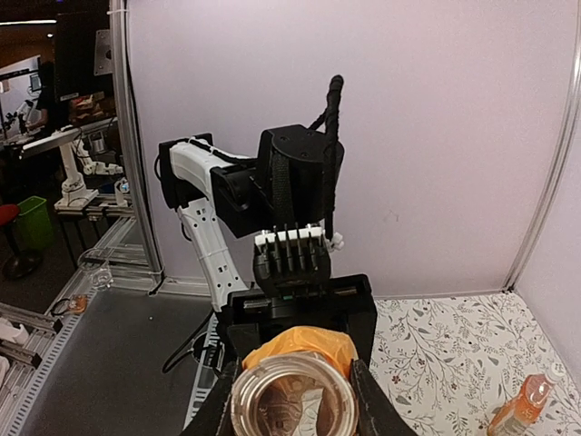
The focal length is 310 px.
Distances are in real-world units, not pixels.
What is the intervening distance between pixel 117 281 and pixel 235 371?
805mm

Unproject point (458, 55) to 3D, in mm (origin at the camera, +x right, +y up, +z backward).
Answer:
(333, 320, -498)

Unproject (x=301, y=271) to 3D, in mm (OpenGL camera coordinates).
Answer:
(4, -24, -133)

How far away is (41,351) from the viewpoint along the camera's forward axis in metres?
0.500

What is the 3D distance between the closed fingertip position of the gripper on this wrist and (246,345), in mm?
94

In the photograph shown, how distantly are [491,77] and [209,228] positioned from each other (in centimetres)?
64.0

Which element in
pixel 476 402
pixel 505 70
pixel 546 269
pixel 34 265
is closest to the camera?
pixel 476 402

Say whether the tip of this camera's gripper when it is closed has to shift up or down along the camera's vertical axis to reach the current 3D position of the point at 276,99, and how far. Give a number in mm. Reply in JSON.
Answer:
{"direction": "up", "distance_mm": 272}

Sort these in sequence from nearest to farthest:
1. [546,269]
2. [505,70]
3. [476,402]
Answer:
[476,402] < [505,70] < [546,269]

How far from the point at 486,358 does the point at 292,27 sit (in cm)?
79.1

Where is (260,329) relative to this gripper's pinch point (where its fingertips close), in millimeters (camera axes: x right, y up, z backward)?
(-21, -18, -91)

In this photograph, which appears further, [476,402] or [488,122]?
[488,122]

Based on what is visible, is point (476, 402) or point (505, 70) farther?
point (505, 70)

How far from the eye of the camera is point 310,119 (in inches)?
22.69

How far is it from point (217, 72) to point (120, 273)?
1.941 feet

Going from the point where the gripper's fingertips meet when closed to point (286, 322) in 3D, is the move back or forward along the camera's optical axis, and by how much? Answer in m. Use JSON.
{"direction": "forward", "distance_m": 0.096}

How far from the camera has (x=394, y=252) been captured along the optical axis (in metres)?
0.723

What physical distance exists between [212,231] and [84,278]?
52.4cm

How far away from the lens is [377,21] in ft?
1.567

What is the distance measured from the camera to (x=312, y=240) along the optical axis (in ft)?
0.476

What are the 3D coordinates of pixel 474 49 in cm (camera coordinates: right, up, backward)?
(36.9, 33.7, -48.8)

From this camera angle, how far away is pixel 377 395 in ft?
0.226

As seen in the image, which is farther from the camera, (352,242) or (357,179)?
(352,242)

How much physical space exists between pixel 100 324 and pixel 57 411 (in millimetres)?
243

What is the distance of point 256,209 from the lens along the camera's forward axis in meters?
0.279

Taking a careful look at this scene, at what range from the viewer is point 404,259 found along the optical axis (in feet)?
2.404

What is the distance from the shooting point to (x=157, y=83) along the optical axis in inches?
20.83
